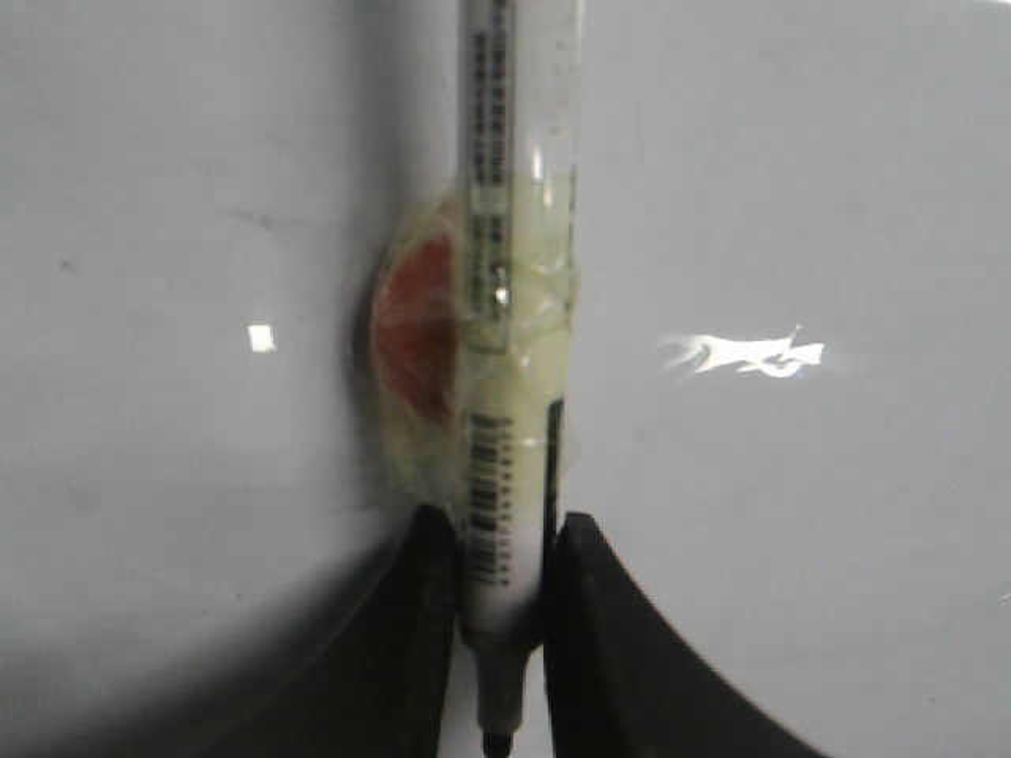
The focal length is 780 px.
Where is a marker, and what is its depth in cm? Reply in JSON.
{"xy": [522, 43], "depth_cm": 7.6}
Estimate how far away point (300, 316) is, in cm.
10.4
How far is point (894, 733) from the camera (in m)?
0.152
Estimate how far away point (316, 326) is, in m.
0.105
